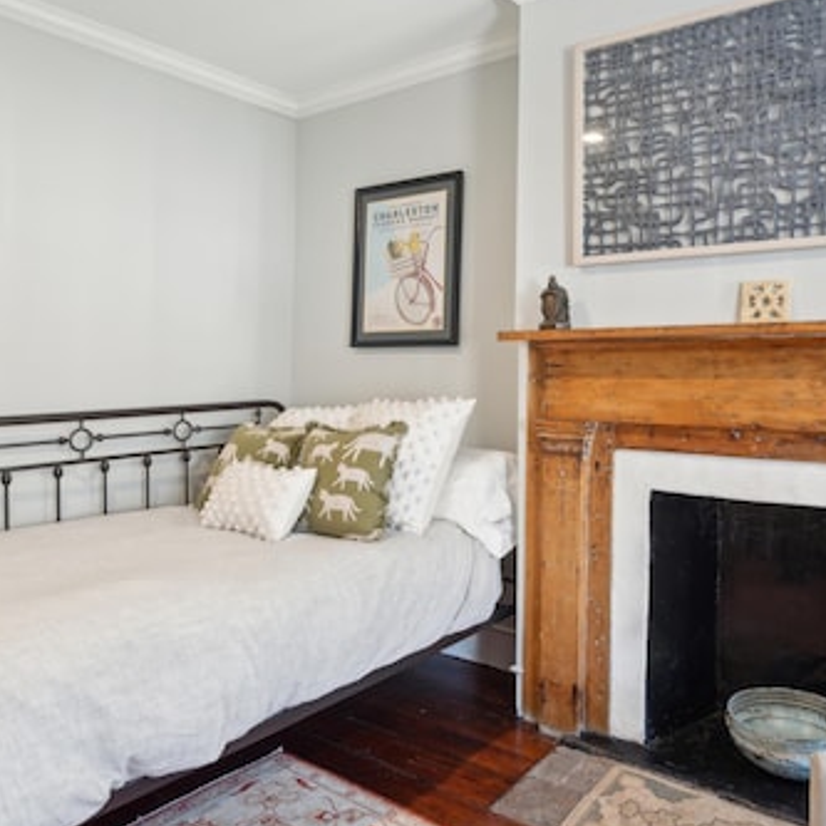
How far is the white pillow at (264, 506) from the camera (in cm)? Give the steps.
Endpoints: (204, 501), (307, 500)
Real size ≈ 33.3 cm
Size in pixels = sqrt((307 - 204)^2 + (501 - 500)^2) = 103 px
Focal length ≈ 740 px
Distance = focal length * real size / size in pixels = 740 * 33.3 / 103 = 239.2 cm
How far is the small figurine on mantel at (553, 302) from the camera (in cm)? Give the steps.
Endpoints: (552, 275), (552, 329)
Real size ≈ 17.3 cm
Size in pixels = 329 - 275 = 54 px
Distance = focal length * real size / size in pixels = 740 * 17.3 / 54 = 237.1 cm
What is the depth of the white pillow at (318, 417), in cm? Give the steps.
Endpoints: (274, 417), (351, 417)
Real size ≈ 31.3 cm
Size in pixels = 351 - 274 = 77 px
Distance = focal length * real size / size in pixels = 740 * 31.3 / 77 = 300.8 cm
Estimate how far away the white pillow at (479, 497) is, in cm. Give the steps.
Endpoints: (495, 450), (495, 558)
Real size ≈ 38.0 cm
Size in pixels = 558 - 450 = 108 px
Distance = focal length * real size / size in pixels = 740 * 38.0 / 108 = 260.4 cm
